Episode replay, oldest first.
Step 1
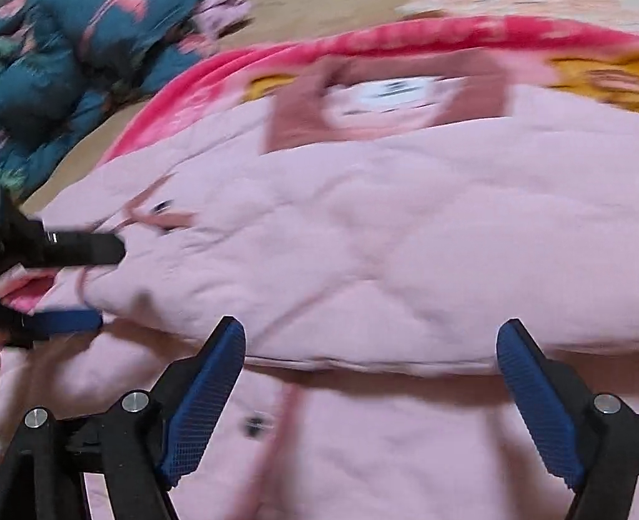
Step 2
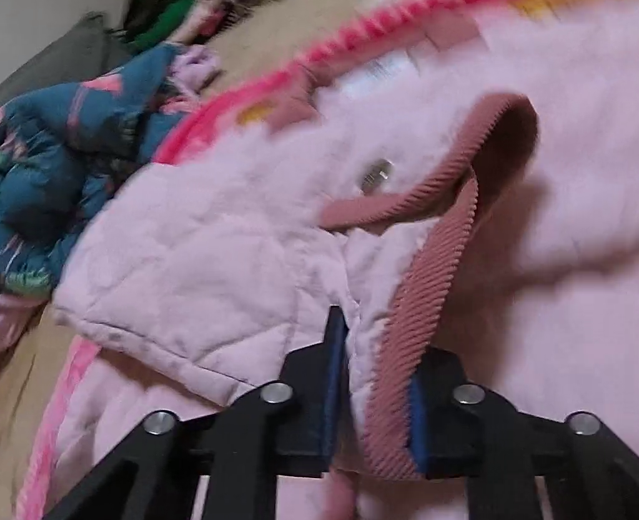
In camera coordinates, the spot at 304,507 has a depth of 14 cm.
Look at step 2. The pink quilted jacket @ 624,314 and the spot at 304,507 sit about 15 cm from each other.
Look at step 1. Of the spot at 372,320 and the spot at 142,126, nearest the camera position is the spot at 372,320.
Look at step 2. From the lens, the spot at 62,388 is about 40 cm away.
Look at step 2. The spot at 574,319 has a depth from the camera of 12 cm.
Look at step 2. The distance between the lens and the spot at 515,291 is 15 cm.
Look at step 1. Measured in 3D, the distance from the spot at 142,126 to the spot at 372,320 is 53 cm.
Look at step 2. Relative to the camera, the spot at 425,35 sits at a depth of 34 cm.
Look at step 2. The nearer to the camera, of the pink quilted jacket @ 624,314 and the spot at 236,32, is the pink quilted jacket @ 624,314.
